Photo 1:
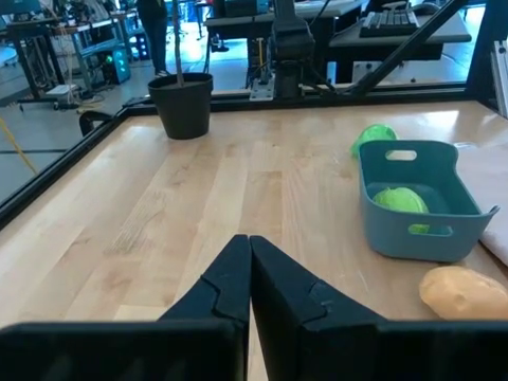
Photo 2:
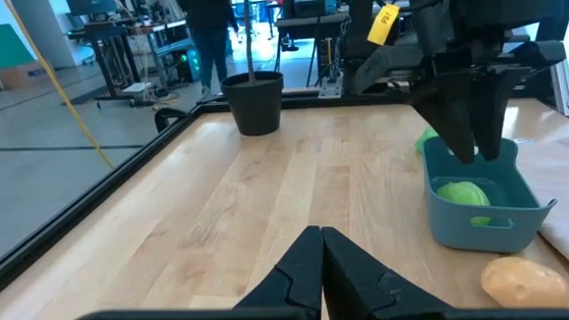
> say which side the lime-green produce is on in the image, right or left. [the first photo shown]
right
